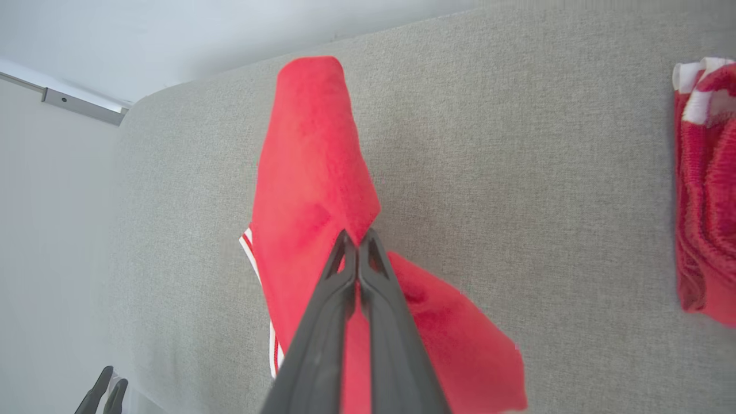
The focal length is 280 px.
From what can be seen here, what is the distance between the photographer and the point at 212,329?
297mm

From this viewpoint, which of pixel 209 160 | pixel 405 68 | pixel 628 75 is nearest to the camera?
pixel 628 75

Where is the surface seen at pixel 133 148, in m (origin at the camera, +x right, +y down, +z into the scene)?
(-0.375, -0.092, 0.446)

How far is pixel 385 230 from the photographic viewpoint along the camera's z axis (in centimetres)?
22.5

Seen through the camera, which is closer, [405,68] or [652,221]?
[652,221]

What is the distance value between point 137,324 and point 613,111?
1.833ft

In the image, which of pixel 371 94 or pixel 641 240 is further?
pixel 371 94

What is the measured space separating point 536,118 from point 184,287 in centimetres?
39.0

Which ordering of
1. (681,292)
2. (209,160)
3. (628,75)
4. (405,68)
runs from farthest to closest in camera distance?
(209,160), (405,68), (628,75), (681,292)

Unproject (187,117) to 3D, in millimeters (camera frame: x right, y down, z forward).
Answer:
(-247, -123, 387)

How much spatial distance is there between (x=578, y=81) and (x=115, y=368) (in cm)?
66.8

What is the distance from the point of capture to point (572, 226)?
6.94 inches

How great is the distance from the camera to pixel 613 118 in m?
0.18

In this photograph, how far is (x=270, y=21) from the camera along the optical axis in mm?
445

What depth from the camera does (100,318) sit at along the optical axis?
1.442 ft

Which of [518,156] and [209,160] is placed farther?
[209,160]

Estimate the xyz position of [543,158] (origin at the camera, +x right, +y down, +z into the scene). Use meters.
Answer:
(0.121, -0.032, 0.190)

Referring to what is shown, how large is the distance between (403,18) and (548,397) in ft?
1.49

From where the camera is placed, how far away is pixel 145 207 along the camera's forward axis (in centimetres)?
39.0

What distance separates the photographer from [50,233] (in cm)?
59.4

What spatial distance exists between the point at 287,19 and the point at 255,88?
181mm

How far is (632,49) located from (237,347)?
40.9 centimetres

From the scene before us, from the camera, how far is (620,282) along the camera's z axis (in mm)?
162
